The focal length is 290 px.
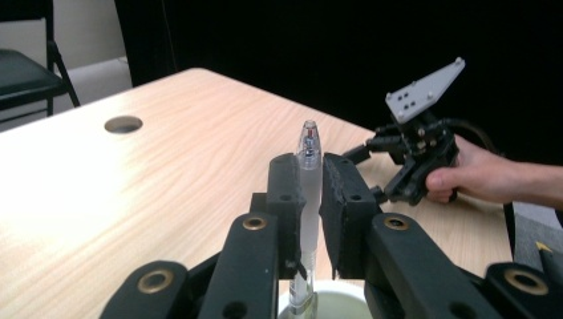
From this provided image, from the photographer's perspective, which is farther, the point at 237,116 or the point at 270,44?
the point at 270,44

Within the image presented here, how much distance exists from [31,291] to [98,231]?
64 millimetres

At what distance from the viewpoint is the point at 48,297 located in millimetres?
222

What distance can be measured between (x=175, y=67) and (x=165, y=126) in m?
1.059

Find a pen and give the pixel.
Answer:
[308, 150]

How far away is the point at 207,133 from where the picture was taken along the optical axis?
0.427 meters

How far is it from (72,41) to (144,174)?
5.168 feet

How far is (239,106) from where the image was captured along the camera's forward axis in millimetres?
507

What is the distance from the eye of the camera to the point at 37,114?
1.366 metres

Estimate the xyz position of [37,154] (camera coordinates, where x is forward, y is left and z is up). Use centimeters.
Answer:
(34.0, 29.0, 0.6)

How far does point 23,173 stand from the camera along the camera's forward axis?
12.41 inches

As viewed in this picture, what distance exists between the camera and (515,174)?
0.310 meters

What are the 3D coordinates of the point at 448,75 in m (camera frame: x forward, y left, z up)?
(0.294, -0.171, 0.087)

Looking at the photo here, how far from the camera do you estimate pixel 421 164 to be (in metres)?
0.312

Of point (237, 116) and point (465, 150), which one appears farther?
point (237, 116)

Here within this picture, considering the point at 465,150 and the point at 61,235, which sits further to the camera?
the point at 465,150

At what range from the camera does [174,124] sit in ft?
1.426

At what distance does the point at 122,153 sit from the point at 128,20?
1.066 m
